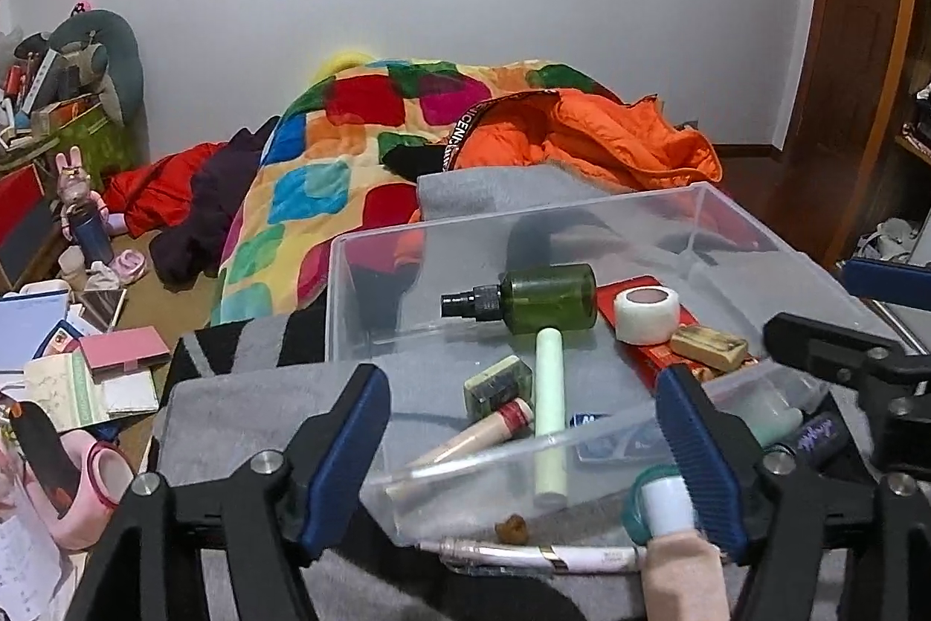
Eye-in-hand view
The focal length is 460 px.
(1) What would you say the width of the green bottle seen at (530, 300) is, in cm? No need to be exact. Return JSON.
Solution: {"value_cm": 4}
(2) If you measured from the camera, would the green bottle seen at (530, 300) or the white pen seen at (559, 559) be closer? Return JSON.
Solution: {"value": "white pen"}
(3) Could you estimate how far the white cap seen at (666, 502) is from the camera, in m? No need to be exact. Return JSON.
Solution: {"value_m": 0.16}
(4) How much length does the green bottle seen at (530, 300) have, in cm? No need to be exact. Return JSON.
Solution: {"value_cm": 9}
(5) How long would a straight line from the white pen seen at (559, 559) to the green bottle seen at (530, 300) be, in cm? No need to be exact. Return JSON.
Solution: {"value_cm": 15}
